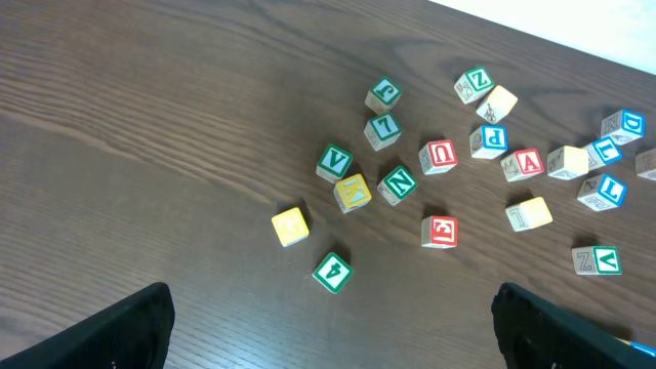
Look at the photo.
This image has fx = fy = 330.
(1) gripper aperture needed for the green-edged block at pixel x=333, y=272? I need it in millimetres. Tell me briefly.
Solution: The breadth of the green-edged block at pixel x=333, y=272 is about 31 mm.
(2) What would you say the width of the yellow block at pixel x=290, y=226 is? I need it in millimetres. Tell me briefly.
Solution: Edge to edge, the yellow block at pixel x=290, y=226 spans 29 mm.
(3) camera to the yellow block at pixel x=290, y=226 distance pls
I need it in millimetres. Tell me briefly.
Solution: Along the camera's viewing axis, the yellow block at pixel x=290, y=226 is 339 mm out.
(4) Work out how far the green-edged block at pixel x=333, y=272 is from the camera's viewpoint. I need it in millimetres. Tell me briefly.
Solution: The green-edged block at pixel x=333, y=272 has a depth from the camera of 330 mm.
